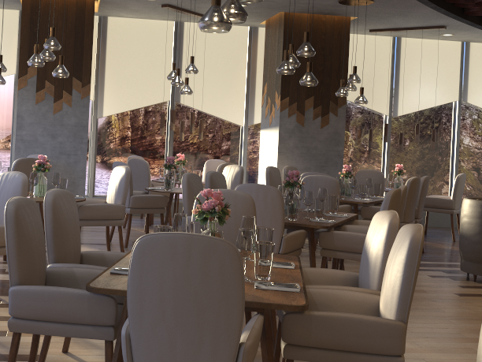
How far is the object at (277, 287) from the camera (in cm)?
322.6
